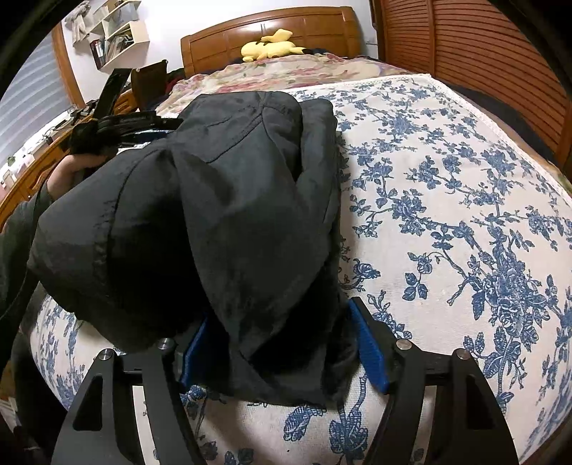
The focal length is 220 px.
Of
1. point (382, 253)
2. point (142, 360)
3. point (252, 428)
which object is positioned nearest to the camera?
point (142, 360)

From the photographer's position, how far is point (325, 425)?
78 millimetres

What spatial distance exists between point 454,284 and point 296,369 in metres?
0.106

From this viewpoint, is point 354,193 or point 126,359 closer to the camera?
point 126,359

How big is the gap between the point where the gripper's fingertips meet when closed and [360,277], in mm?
48

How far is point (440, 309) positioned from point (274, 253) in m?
0.100

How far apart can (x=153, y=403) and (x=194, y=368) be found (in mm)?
29

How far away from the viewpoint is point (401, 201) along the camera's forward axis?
0.165 metres

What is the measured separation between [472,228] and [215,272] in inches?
7.01

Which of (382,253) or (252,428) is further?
(382,253)

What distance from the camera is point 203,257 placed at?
0.085 m

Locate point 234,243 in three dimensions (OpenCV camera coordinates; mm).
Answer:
(-20, 0, 89)

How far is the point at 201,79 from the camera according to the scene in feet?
3.647

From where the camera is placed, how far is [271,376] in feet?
0.292

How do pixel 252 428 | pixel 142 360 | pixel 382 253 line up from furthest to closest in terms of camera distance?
pixel 382 253, pixel 252 428, pixel 142 360

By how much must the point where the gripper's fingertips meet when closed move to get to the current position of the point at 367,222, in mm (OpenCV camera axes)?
(61, -52, 30)

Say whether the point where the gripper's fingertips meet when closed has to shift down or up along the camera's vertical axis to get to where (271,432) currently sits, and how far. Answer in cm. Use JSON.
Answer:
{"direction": "down", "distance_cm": 5.7}

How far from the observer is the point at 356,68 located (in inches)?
21.95

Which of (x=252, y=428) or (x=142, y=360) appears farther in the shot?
(x=252, y=428)

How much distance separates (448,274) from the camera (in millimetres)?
112

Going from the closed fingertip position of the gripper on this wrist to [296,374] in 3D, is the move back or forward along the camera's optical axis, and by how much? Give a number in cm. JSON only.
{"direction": "back", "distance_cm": 4.1}

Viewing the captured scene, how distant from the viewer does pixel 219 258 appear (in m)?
0.086

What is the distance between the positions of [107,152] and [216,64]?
62.51 inches

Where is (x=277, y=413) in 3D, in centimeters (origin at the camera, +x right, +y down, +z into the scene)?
(-0.4, 8.4, 8.7)

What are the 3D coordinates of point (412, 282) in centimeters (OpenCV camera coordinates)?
(7.8, 2.4, 11.9)

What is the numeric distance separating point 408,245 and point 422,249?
11mm

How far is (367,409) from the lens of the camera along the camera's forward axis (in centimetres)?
7.8
